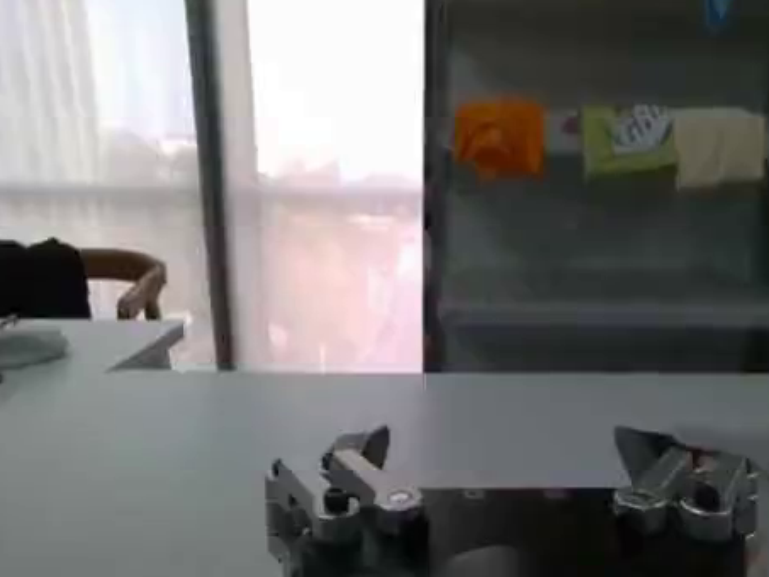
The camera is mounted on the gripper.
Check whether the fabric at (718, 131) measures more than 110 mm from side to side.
yes
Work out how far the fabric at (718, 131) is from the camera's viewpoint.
114.6 cm
